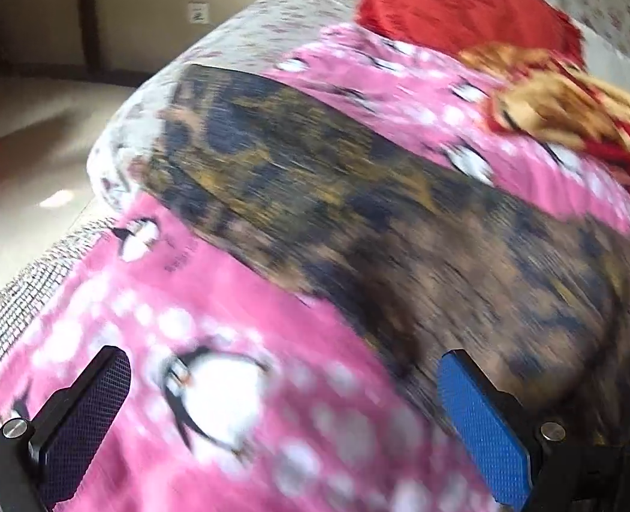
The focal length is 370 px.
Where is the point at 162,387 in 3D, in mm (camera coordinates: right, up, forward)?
(-64, -56, 139)

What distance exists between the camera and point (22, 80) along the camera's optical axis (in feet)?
3.90

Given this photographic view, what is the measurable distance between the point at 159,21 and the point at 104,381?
143.3 cm

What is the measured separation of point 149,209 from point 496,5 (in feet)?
2.14

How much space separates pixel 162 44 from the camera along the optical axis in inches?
45.55

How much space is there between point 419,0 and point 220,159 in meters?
0.54

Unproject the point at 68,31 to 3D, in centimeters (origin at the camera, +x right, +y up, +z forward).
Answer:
(-99.3, 93.6, 105.8)

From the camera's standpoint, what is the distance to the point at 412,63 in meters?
0.39

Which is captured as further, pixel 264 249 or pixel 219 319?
pixel 264 249

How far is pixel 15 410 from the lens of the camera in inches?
4.60

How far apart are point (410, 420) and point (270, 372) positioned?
0.209ft

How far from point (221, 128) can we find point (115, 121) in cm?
19.6

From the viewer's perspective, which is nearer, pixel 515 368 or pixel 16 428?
pixel 16 428

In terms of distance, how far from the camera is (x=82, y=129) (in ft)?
3.41

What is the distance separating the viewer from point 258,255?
18.7cm

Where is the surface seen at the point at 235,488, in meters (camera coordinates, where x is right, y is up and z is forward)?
(-0.028, -0.087, 0.115)

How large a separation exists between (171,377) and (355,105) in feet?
0.66

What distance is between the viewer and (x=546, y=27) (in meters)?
0.47

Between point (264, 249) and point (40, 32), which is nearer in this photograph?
point (264, 249)

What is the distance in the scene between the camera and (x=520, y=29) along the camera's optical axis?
48.0cm

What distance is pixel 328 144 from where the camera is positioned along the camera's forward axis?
212 millimetres

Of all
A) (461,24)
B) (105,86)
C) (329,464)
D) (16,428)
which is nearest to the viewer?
(16,428)

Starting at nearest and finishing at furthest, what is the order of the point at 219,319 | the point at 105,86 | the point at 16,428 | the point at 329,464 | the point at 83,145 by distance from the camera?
the point at 16,428, the point at 329,464, the point at 219,319, the point at 83,145, the point at 105,86
